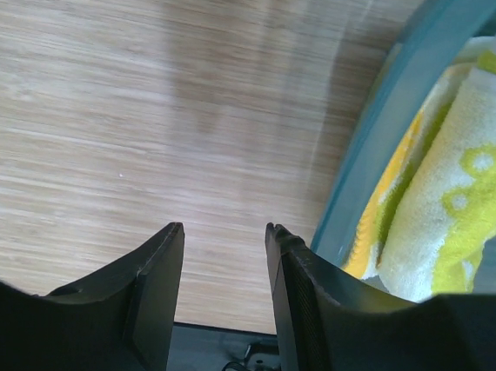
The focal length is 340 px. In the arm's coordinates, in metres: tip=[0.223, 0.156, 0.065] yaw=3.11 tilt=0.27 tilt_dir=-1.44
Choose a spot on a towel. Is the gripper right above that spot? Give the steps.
Towel: at (452, 208)
Where the gripper would land: (229, 164)
Gap right in the picture ≈ 0.101 m
Gap up in the picture ≈ 0.008 m (measured parallel to the ground, though from here the point appears below the landing spot)
Picture right, in the arm's axes = (cos(yaw), sin(yaw)) = (cos(3.11), sin(3.11)) = (-1.000, 0.032)
Picture up, in the arm's axes = (-sin(yaw), cos(yaw)) = (-0.032, -1.000)
Move = gap right × picture right + gap up × picture up = 0.101 × (-1.000, 0.032) + 0.008 × (-0.032, -1.000) = (-0.101, -0.005) m
Goal = tip + move = (0.223, 0.156) + (-0.101, -0.005) = (0.122, 0.151) m
Length of the move = √((-0.101)² + (-0.005)²) = 0.101 m
Lined up (within 0.02 m)? 0.101 ≥ 0.02, so no
